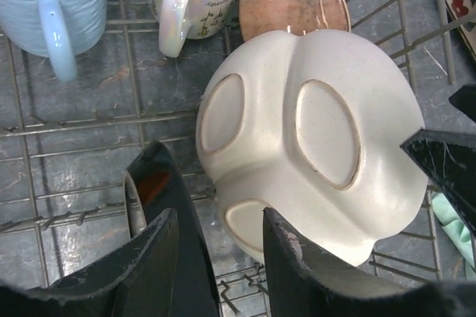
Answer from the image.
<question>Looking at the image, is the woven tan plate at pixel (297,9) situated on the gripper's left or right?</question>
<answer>right</answer>
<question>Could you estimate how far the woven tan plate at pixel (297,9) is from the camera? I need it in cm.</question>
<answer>about 28.3cm</answer>
